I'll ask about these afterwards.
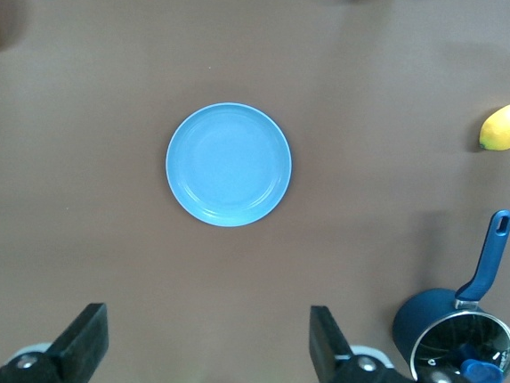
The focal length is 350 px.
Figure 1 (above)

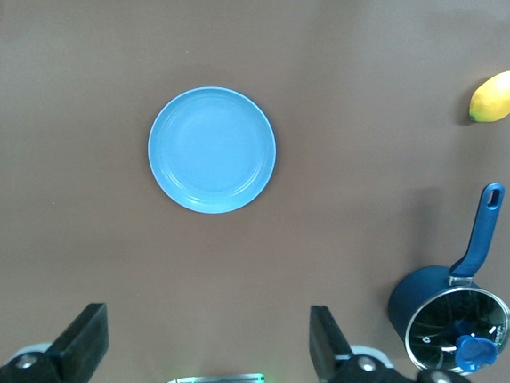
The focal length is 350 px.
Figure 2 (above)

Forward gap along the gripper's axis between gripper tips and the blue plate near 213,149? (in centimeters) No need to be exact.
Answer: 40 centimetres
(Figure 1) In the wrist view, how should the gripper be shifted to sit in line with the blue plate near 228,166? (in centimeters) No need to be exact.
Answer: 0 centimetres to the right / 5 centimetres up
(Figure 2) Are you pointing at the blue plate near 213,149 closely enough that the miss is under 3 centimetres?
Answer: No
